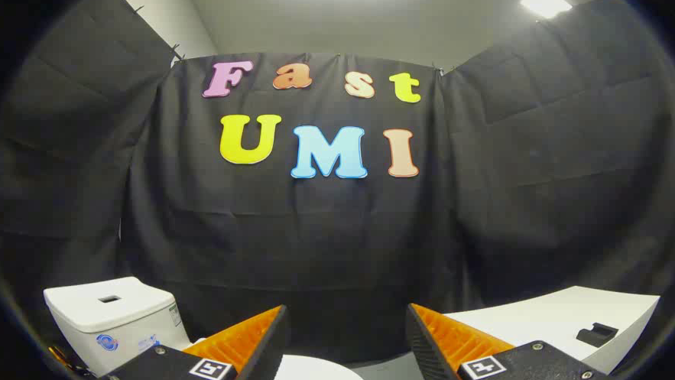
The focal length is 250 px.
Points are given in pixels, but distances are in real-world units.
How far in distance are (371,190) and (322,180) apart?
249 millimetres

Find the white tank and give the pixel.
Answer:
(110, 319)

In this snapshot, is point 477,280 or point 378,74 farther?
point 378,74

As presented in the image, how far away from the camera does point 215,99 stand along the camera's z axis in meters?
1.336

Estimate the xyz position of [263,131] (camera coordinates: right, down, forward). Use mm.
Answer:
(-407, -366, 1299)

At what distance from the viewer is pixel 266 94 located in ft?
4.583

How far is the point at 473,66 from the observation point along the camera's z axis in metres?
1.224

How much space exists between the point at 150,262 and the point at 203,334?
0.498 meters

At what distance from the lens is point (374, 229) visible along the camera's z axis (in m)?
1.192

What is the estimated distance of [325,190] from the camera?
121.6 cm

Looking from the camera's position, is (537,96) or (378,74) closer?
(537,96)

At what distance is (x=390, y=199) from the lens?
49.21 inches

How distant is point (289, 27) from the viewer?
250.7cm

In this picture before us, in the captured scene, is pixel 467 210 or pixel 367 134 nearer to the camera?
pixel 467 210

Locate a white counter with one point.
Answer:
(545, 323)

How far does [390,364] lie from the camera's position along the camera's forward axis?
1027 millimetres

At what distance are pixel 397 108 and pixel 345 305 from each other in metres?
1.308

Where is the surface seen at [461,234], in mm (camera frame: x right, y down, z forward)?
(625, 253, 1140)

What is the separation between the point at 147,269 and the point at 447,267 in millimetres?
1573
